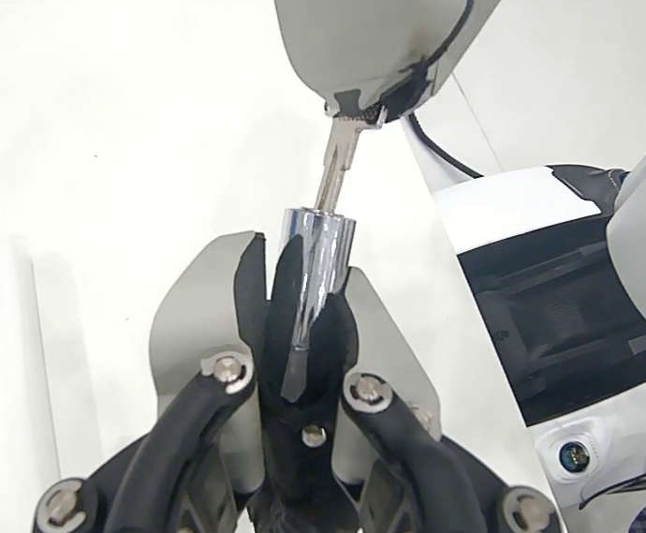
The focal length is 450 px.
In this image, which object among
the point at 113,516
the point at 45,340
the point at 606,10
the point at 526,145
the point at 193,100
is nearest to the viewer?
the point at 113,516

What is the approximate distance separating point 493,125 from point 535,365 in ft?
3.025

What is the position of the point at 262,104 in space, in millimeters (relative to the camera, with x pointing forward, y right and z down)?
(504, -68, -182)

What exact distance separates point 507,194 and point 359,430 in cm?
89.4

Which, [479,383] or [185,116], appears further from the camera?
[185,116]

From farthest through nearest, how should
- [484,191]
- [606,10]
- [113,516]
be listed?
[606,10] > [484,191] > [113,516]

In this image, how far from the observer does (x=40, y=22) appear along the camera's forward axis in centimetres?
48.1

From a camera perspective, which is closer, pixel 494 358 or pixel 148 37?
pixel 494 358

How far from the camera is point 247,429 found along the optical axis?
8.4 cm

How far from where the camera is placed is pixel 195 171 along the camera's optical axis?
17.90 inches

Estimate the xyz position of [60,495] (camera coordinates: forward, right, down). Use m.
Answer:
(0.068, -0.042, 0.037)

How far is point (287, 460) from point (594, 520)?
1.257 m

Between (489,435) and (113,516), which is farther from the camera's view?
(489,435)

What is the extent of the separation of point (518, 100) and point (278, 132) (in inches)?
52.51

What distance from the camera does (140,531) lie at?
60 millimetres

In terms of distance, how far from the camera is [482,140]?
1436 millimetres

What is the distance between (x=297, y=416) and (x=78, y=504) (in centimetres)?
5.1

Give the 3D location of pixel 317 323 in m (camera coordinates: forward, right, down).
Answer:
(0.109, -0.001, 0.014)

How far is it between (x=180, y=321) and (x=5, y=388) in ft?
1.023

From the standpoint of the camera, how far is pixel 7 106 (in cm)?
43.4

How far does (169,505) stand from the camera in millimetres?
65

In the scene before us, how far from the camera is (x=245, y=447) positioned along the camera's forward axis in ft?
0.279

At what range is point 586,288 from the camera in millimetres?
830
